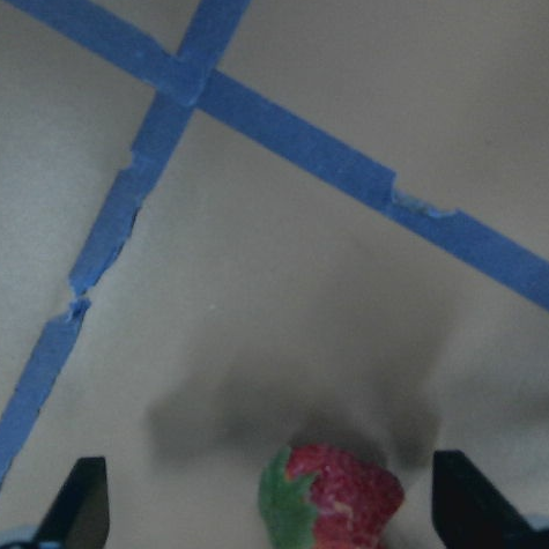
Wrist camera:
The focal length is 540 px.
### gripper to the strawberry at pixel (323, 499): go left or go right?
right

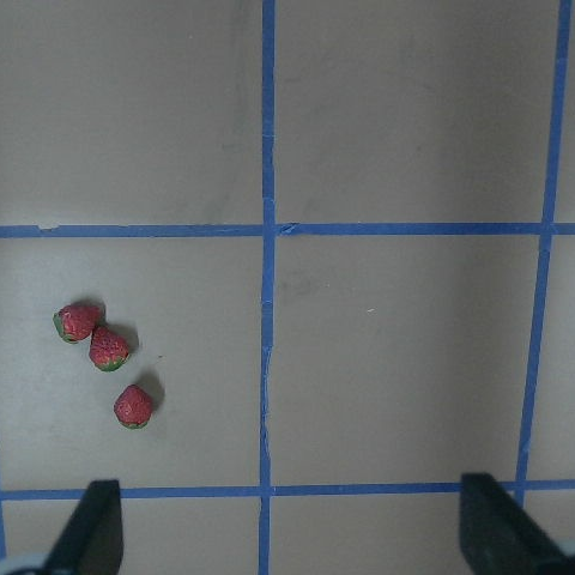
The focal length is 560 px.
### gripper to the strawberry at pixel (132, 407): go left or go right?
left

